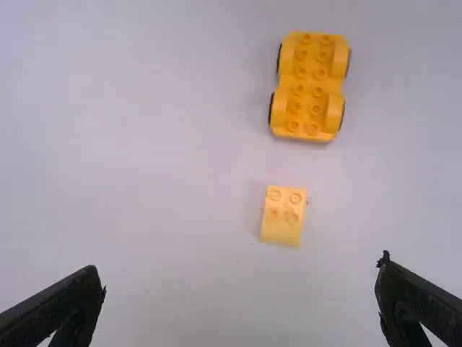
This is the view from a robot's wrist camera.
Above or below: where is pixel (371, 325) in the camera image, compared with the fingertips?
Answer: below
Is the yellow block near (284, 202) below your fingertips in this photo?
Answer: no
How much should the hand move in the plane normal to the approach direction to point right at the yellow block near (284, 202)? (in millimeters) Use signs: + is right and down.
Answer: 37, 46
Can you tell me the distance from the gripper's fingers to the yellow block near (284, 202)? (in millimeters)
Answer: 137
